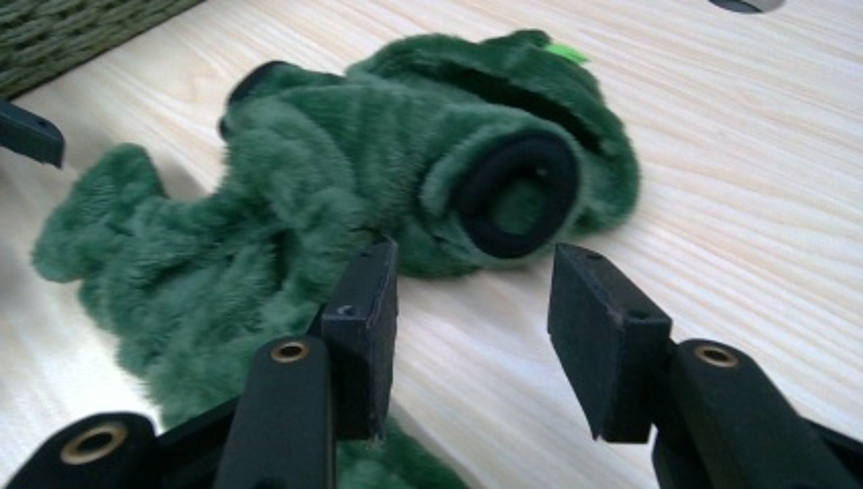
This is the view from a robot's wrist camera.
Side to side, the width of the round dark cuff is about 2 inches.
From the lens, the round dark cuff is about 6 inches away.
